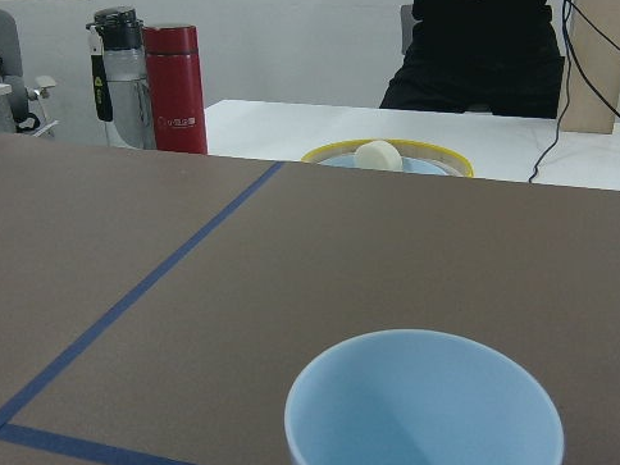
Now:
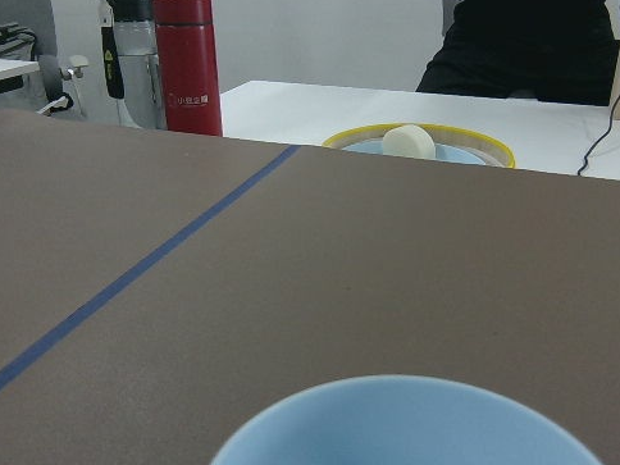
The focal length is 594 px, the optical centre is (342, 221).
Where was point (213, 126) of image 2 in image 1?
[200, 145]
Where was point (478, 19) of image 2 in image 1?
[435, 39]
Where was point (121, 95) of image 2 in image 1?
[109, 118]
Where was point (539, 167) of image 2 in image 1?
[495, 175]
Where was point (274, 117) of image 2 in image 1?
[249, 134]
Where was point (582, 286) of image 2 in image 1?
[530, 271]
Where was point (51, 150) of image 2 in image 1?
[58, 170]
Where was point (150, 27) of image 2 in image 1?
[137, 55]
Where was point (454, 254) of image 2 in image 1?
[425, 249]
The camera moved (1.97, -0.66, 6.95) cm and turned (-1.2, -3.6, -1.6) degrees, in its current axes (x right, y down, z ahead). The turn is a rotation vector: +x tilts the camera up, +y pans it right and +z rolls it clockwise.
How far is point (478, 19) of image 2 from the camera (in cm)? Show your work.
Same point in image 1: (435, 39)
Lens distortion: small
With the camera's turn undone = (435, 39) rotated by (1.2, 3.6, 1.6) degrees = (480, 26)
Parallax in y = 26 - 19 = 7 px, too small to triangulate
Depth ≈ 138.4 cm
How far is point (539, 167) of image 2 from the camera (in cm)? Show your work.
Same point in image 1: (495, 175)
Lens distortion: small
With the camera's turn undone = (495, 175) rotated by (1.2, 3.6, 1.6) degrees = (537, 166)
Parallax in x = 537 - 539 = -2 px, too small to triangulate
Depth ≈ 81.5 cm
